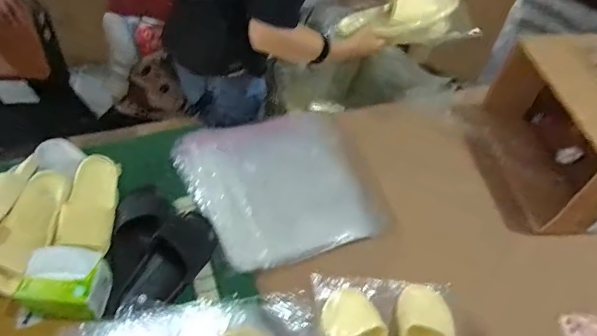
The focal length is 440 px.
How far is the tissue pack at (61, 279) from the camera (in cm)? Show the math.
Endpoints: (15, 290), (111, 290)
Real size: about 17.8 cm
Size in the image = 111 - 15 = 96 px
Distance from the camera = focal length * real size / size in the image = 440 * 17.8 / 96 = 81.6 cm
